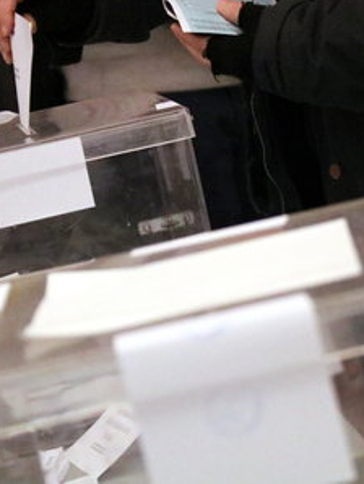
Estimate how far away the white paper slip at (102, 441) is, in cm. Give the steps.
Opposite edges: (132, 411), (76, 468)
Physical size ≈ 7.6 cm
Size in pixels = √((132 − 76)² + (468 − 411)²) = 80 px
Focal length ≈ 2200 px
Distance from the camera = focal length × physical size / size in pixels = 2200 × 7.6 / 80 = 209.0 cm
